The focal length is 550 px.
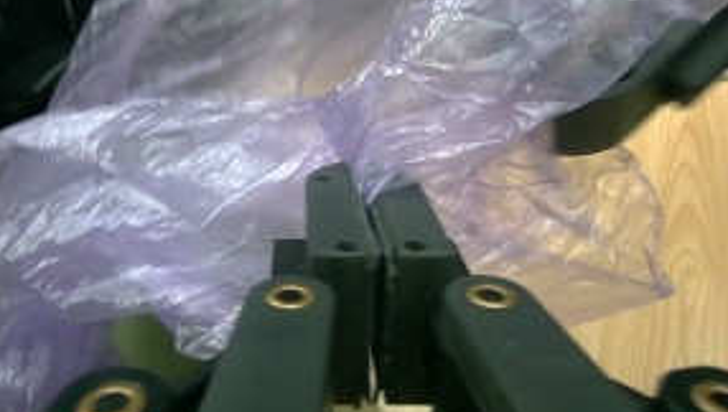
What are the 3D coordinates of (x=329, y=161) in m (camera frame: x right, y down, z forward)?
(-0.008, -0.010, 0.120)

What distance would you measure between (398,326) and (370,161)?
4.0cm

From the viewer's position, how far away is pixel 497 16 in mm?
128

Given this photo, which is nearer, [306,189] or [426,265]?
[426,265]

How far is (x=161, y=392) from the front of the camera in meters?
0.06

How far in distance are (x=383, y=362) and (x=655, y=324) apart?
290mm

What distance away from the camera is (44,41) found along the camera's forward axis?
198.8cm

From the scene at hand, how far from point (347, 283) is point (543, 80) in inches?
2.70

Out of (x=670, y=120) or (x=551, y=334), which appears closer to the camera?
(x=551, y=334)

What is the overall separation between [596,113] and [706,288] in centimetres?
25.5

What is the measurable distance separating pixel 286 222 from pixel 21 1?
222.5cm

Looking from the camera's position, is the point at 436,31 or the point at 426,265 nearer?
the point at 426,265

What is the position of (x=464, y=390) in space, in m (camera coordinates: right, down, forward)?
(0.013, 0.025, 0.075)

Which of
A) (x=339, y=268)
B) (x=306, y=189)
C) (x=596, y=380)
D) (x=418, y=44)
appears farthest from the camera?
(x=418, y=44)

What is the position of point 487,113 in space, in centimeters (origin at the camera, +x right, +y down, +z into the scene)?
(2.6, -2.0, 12.0)

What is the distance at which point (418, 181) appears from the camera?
4.50 inches

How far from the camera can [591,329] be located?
0.34m

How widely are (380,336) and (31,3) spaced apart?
7.395 feet

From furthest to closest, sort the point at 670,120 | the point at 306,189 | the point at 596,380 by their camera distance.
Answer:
the point at 670,120
the point at 306,189
the point at 596,380

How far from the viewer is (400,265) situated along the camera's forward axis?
0.09m

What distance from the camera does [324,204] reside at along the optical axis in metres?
0.10

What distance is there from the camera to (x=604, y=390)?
59 mm

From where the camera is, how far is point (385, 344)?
0.09 metres
